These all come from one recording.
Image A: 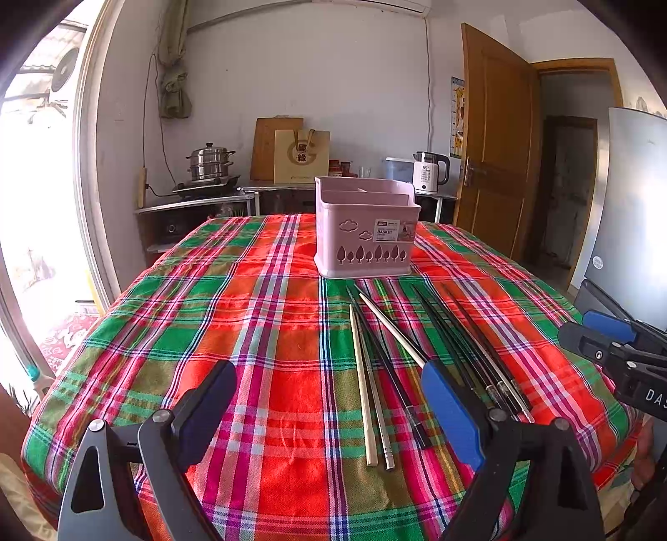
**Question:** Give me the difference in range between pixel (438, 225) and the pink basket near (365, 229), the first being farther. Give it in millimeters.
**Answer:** 357 mm farther.

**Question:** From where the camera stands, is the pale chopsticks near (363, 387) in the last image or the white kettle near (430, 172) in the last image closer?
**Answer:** The pale chopsticks is closer.

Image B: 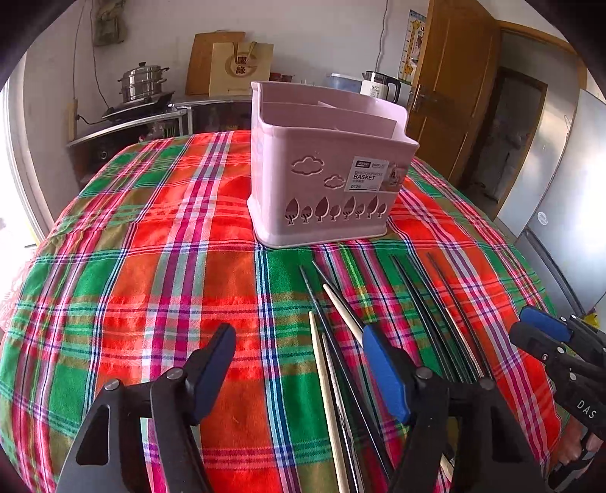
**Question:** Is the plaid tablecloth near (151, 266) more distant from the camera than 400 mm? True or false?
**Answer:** false

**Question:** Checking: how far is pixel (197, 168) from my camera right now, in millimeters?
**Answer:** Estimated at 307 mm.

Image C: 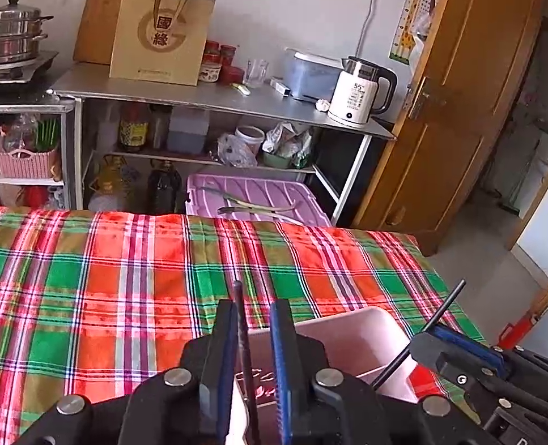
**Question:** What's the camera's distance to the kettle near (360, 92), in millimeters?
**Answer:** 1117 mm or so.

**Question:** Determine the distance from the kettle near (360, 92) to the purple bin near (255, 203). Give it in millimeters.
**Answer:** About 574 mm.

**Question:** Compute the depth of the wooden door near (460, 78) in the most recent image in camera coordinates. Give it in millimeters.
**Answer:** The camera is 1225 mm from the wooden door near (460, 78) in the most recent image.

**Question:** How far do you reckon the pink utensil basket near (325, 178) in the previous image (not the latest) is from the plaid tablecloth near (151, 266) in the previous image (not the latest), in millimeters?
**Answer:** I'd say 165 mm.

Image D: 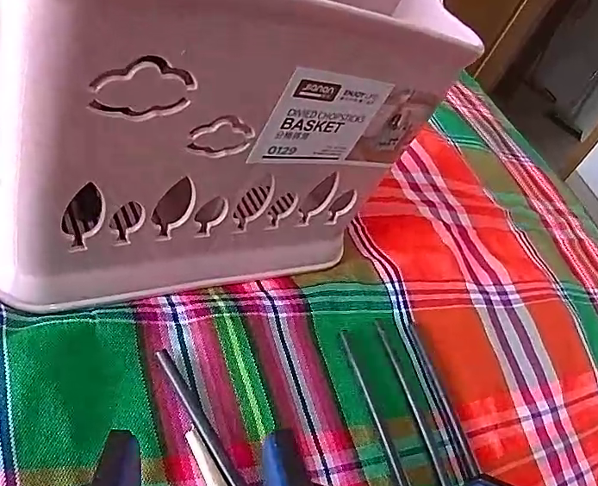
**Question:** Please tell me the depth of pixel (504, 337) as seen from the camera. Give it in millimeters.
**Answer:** Its depth is about 247 mm.

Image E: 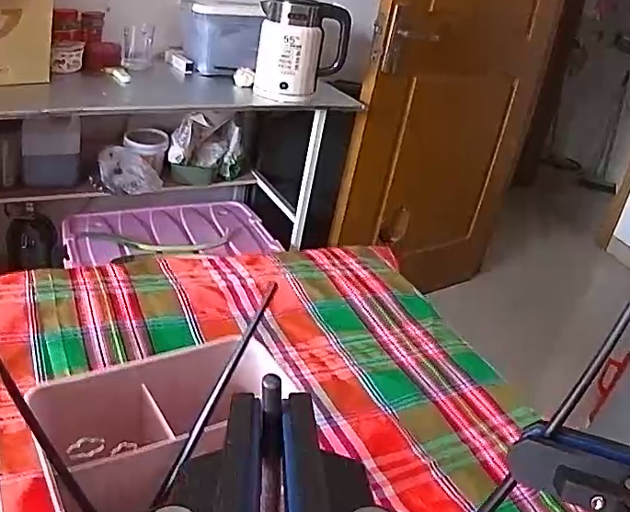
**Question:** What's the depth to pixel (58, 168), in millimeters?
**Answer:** I'd estimate 1382 mm.

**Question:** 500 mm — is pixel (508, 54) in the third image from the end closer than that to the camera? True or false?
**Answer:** false

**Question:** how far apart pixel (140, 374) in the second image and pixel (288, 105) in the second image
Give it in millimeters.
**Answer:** Around 231 mm, point to point.

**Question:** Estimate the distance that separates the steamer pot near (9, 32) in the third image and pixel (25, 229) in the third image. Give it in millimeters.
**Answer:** ~850 mm

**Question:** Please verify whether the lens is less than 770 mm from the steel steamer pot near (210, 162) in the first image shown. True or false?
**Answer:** false

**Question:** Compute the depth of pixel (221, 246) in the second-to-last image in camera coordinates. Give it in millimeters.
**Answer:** It's roughly 182 mm from the lens.

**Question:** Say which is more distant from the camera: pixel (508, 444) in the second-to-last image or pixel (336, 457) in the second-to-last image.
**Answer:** I think pixel (508, 444) in the second-to-last image.

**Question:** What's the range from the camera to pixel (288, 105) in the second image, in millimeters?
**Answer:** Roughly 162 mm.

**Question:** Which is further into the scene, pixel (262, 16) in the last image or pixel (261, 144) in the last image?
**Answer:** Pixel (261, 144) in the last image, by depth.

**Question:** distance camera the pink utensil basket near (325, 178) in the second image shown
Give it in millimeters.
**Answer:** Roughly 179 mm.

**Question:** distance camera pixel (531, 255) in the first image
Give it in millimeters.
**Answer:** Looks like 2510 mm.

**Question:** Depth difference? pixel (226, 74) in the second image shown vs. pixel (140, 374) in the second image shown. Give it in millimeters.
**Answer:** 725 mm.

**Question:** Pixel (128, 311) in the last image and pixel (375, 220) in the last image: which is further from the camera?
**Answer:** Pixel (375, 220) in the last image, I'd say.

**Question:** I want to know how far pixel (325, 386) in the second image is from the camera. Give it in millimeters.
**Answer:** About 131 mm from the camera.

